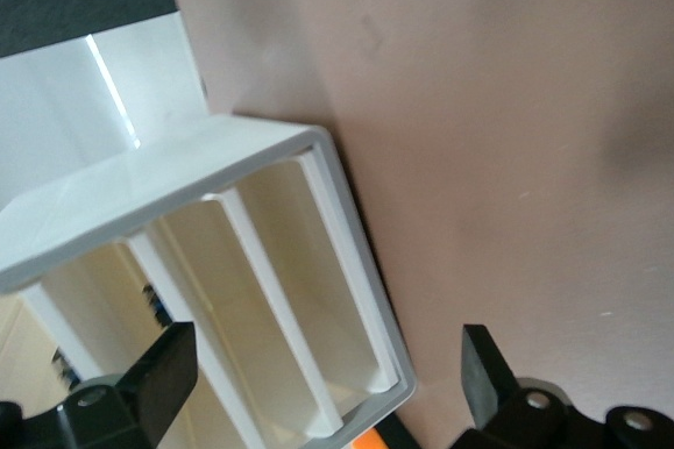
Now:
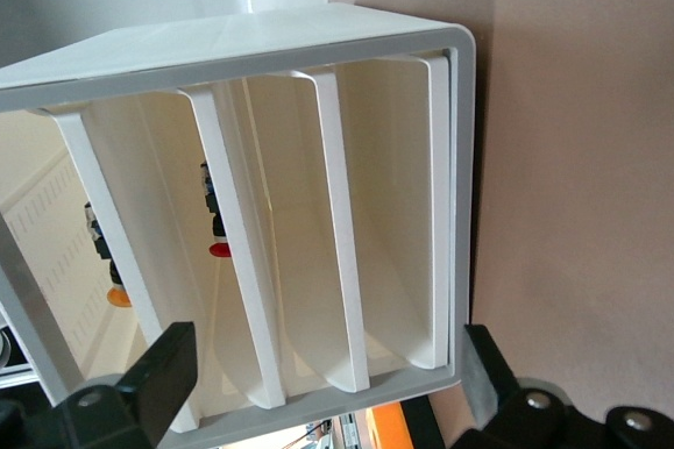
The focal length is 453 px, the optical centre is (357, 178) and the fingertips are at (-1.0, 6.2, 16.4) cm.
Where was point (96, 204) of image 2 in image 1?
[69, 353]
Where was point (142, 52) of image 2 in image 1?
[71, 217]
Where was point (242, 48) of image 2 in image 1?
[158, 189]
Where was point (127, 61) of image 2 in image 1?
[64, 228]
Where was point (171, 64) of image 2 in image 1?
[107, 221]
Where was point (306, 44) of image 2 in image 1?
[209, 173]
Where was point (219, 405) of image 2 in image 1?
out of view
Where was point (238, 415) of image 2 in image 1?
out of view
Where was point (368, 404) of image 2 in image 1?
[348, 439]
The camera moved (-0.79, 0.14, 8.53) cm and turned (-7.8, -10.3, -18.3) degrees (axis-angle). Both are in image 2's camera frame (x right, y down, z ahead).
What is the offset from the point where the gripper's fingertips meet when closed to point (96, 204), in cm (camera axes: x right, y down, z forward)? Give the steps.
Same point in image 1: (69, 353)
Lens distortion: small
Corrected for the turn = (69, 353) rotated by (7.8, 10.3, 18.3) degrees = (152, 199)
Disparity in x = 152 − 96 = 56 px
Pixels from centre = 152 − 357 = -205 px
Depth = (focal length × move right − pixels from centre × move ahead) ÷ disparity = (453 × (-0.79) − (-205) × 8.53) ÷ 56 = (-357.87 − (-1748.65)) ÷ 56 = 1390.78 ÷ 56 = 24.8 cm
Right of the camera ≈ -14.5 cm
Down from the camera ≈ 1.4 cm
Offset = (right, down, depth) − fingertips = (-14.5, 1.4, 24.8) − (-1.0, 6.2, 16.4) = (-13.5, -4.8, 8.4) cm
Would the fingertips close on that exact spot? no
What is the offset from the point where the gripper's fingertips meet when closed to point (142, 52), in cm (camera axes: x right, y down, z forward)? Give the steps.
Same point in image 1: (71, 217)
Lens distortion: small
Corrected for the turn = (71, 217) rotated by (7.8, 10.3, 18.3) degrees = (182, 83)
Disparity in x = 182 − 142 = 40 px
Pixels from centre = 182 − 357 = -175 px
Depth = (focal length × move right − pixels from centre × move ahead) ÷ disparity = (453 × (-0.79) − (-175) × 8.53) ÷ 40 = (-357.87 − (-1492.75)) ÷ 40 = 1134.88 ÷ 40 = 28.4 cm
Right of the camera = (x − centre x) × depth ÷ focal length = (142 − 357) × 28.4 ÷ 453 = -13.5 cm
Down from the camera = (y − centre y) × depth ÷ focal length = (52 − 178) × 28.4 ÷ 453 = -7.9 cm
Offset = (right, down, depth) − fingertips = (-13.5, -7.9, 28.4) − (-1.0, 6.2, 16.4) = (-12.5, -14.1, 12.0) cm
Would the fingertips close on that exact spot? no
